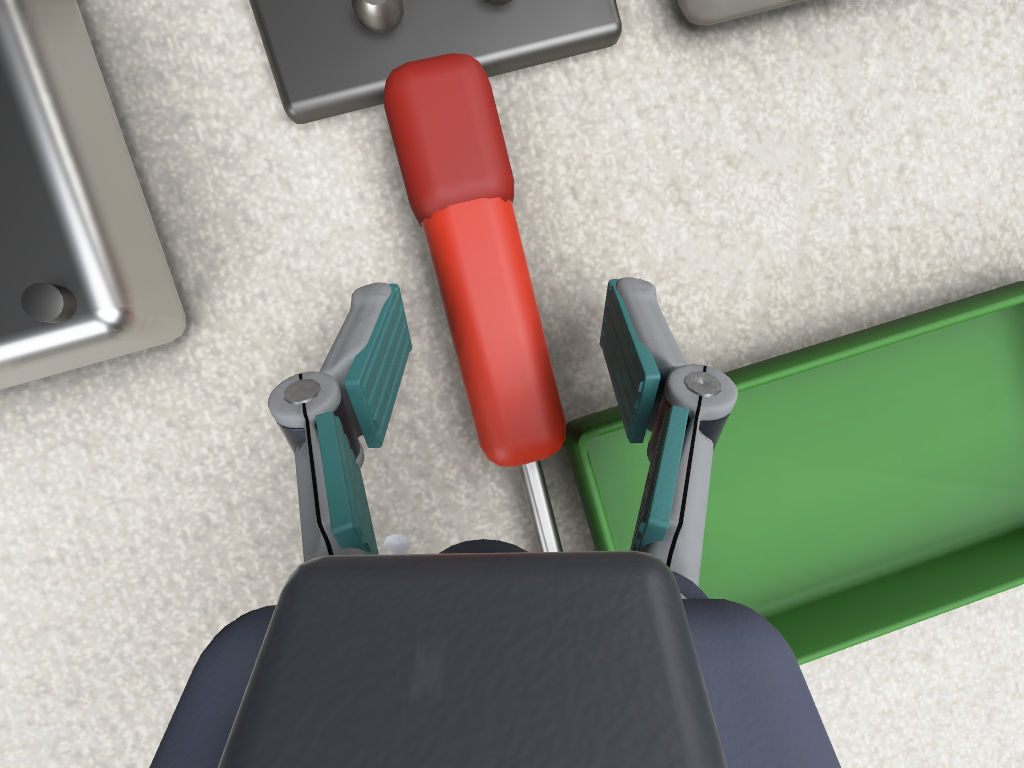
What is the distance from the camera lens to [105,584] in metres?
0.158

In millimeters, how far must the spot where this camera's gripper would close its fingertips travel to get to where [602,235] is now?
62

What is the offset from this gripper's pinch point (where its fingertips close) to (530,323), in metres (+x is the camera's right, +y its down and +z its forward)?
(0.008, -0.004, 0.006)

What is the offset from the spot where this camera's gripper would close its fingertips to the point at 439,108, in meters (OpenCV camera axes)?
(-0.019, -0.066, -0.003)

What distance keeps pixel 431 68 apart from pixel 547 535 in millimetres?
150

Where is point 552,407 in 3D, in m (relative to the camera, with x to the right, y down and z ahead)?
(0.013, 0.007, 0.144)

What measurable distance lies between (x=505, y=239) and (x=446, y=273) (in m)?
0.021

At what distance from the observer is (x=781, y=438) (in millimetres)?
177

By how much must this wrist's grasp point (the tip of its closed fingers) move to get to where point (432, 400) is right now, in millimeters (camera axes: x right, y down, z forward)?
(-26, 20, 29)

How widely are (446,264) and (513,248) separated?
21 mm

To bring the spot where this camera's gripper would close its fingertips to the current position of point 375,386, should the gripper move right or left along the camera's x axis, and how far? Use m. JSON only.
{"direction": "left", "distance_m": 0.032}

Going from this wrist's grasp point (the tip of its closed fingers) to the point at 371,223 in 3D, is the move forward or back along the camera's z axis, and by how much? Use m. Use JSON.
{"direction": "forward", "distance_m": 0.024}

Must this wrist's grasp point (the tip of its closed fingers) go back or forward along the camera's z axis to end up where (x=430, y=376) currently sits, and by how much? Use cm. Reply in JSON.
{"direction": "forward", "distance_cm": 2.8}

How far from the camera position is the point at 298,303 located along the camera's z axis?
0.521ft

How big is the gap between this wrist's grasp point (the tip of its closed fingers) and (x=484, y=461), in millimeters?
54

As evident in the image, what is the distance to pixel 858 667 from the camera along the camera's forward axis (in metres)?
0.185

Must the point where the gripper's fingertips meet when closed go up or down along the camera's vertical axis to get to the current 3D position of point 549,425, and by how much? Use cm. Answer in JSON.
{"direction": "down", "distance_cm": 2.8}

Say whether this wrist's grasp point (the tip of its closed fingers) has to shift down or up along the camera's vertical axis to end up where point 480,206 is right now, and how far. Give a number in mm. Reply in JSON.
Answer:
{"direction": "up", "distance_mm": 39}

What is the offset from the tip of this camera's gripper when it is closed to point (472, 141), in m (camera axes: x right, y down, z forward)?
(-0.009, -0.057, -0.002)

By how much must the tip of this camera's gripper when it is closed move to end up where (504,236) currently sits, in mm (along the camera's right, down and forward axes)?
(0, -31, 3)
